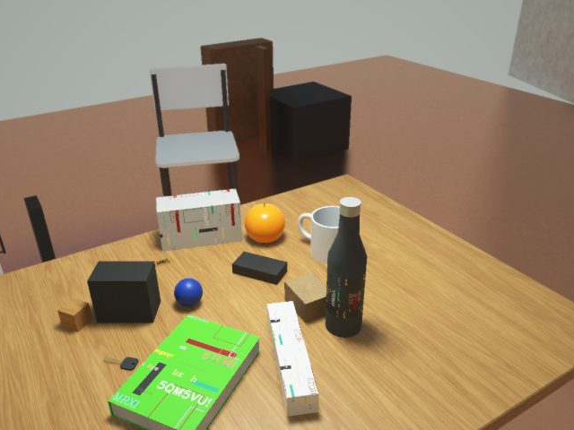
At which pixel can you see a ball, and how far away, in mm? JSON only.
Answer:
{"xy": [188, 292], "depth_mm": 882}

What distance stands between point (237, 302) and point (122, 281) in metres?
0.20

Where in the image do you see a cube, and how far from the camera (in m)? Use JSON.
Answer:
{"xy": [74, 314], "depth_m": 0.841}

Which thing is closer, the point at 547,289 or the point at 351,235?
the point at 351,235

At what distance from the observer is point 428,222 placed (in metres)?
1.16

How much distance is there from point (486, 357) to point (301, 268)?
0.36m

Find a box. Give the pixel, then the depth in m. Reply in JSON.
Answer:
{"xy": [307, 296], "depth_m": 0.868}

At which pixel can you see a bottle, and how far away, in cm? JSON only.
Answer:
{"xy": [346, 273], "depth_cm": 78.0}

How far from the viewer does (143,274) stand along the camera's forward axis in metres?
0.85

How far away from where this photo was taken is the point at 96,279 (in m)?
0.84

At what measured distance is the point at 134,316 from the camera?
0.87 meters

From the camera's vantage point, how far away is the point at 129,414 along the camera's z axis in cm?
69.2

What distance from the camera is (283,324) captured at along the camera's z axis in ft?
2.67

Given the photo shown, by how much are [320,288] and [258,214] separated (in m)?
0.24

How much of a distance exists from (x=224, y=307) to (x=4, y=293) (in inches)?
16.22

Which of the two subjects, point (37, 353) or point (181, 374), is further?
point (37, 353)

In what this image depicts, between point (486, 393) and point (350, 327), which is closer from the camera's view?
point (486, 393)

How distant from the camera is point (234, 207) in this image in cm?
105.6

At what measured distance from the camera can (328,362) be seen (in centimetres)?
79.4

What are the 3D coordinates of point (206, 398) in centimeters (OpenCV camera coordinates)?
(-10.8, 24.6, 70.0)

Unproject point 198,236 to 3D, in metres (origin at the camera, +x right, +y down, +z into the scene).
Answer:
(-0.181, 0.043, 1.068)
